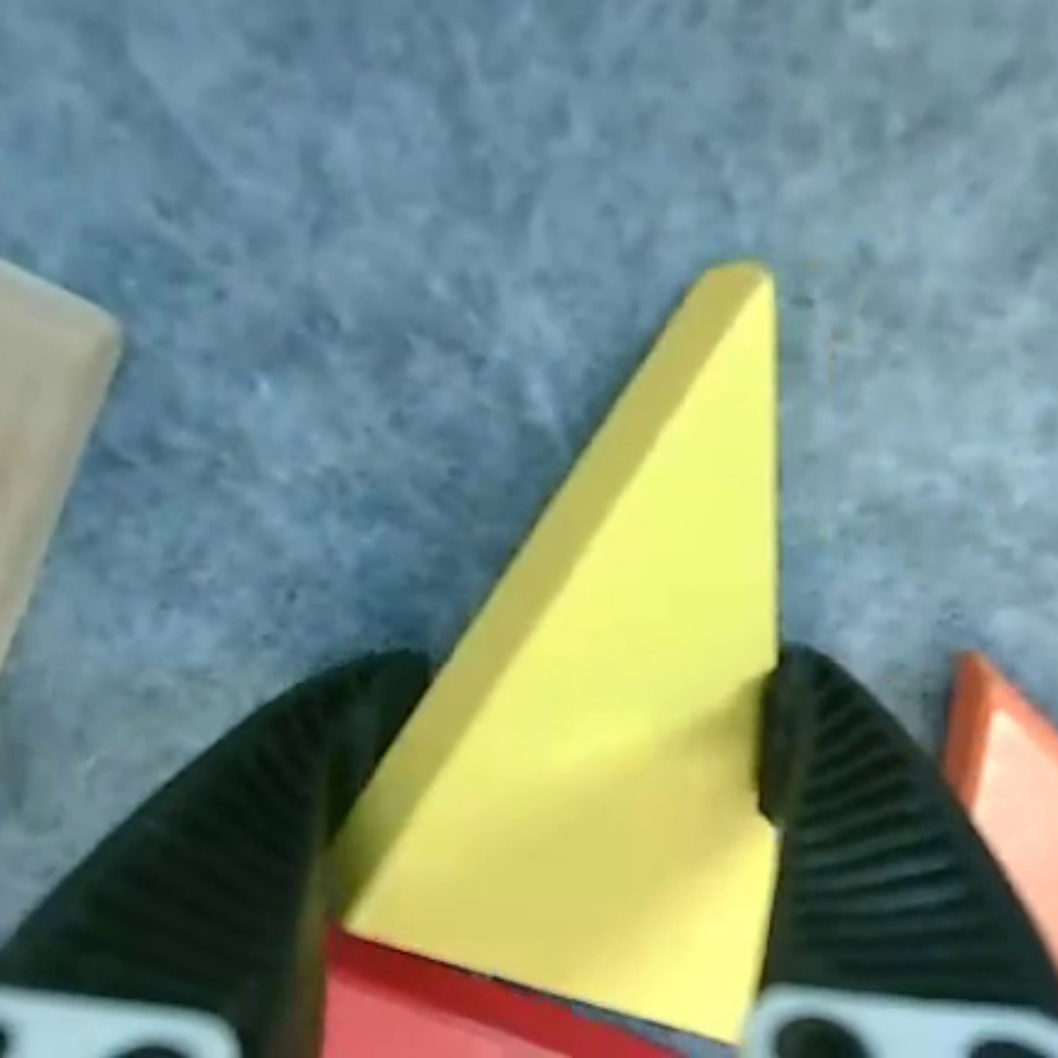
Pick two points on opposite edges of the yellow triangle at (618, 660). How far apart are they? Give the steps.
Physical size ~ 7.0 cm
Endpoints: (527, 982), (729, 268)
Size in the image = sqrt((729 - 527)**2 + (982 - 268)**2) = 742 px
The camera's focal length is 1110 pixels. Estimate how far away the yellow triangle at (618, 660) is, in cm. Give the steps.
Distance = focal length * physical size / size in the image = 1110 * 7.0 / 742 = 10.5 cm
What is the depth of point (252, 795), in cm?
9.5
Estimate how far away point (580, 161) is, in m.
0.099
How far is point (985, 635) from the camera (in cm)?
11.8
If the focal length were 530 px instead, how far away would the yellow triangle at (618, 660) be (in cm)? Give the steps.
Distance = focal length * physical size / size in the image = 530 * 7.0 / 742 = 5.0 cm
